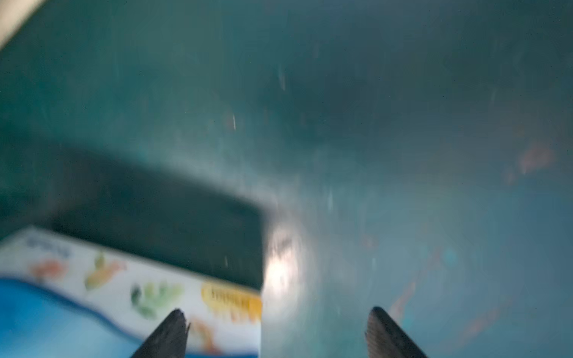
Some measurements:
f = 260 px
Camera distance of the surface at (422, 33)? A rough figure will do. 5 in
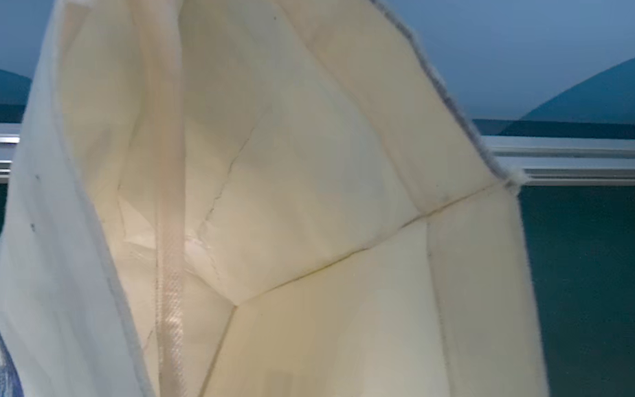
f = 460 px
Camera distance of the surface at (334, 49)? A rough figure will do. 6 in
